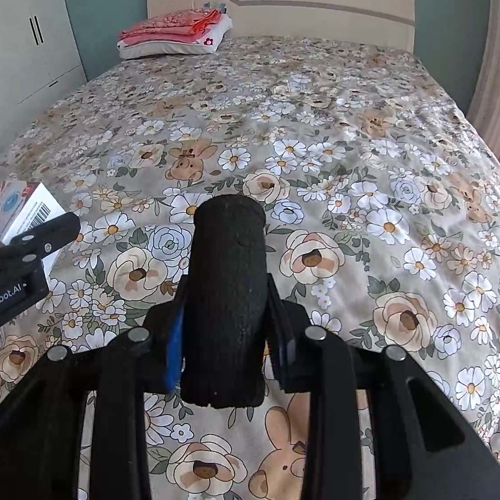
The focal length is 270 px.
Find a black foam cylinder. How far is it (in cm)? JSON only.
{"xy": [227, 282], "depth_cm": 9.3}
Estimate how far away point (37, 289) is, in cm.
9.3
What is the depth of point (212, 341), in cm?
8.2
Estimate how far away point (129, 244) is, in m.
0.40
